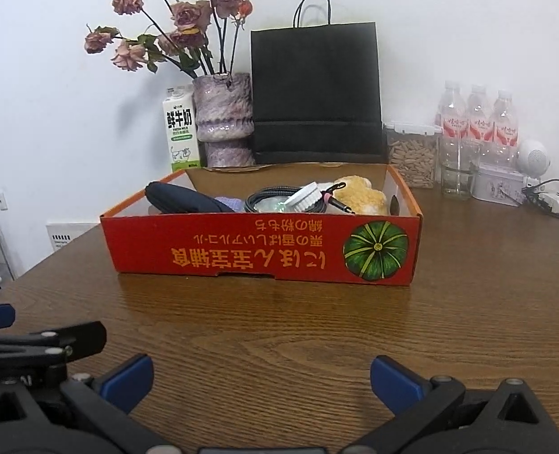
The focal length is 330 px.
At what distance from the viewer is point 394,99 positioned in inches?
26.14

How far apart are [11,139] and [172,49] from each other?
0.956m

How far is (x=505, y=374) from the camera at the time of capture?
0.181m

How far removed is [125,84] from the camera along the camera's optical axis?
32.65 inches

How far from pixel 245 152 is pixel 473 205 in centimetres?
47.5

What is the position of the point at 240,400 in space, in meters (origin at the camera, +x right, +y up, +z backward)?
(-0.024, -0.108, -0.186)

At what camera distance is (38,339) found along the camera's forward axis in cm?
10.8

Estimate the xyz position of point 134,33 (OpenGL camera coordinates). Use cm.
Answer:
(-39.4, 56.7, -76.5)

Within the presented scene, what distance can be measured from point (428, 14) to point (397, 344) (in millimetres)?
693

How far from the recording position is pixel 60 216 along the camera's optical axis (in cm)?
110.8

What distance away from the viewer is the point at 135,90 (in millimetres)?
829

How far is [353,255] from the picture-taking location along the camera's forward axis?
0.959 ft

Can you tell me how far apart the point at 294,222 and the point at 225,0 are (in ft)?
1.580

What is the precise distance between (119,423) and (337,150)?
0.626m

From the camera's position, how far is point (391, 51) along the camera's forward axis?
0.624 m

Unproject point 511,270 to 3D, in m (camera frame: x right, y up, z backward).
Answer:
(0.267, -0.039, -0.312)

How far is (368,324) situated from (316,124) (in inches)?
18.49

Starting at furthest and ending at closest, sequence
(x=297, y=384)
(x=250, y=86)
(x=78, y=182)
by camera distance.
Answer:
(x=78, y=182), (x=250, y=86), (x=297, y=384)

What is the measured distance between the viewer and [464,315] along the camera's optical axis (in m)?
0.249

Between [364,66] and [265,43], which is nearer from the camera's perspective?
[364,66]

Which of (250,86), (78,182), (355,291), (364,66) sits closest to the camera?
(355,291)

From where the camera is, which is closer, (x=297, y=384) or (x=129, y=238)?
(x=297, y=384)

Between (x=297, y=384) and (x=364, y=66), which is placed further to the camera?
(x=364, y=66)
